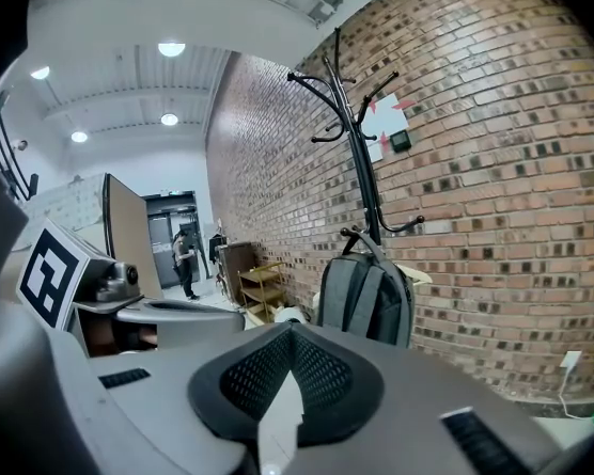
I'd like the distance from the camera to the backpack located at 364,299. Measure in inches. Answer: 13.9 in.
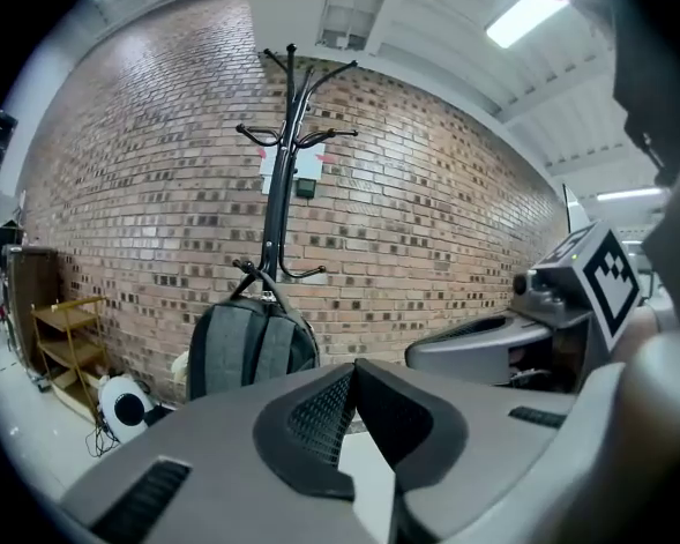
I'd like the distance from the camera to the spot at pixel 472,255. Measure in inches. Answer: 39.3 in.
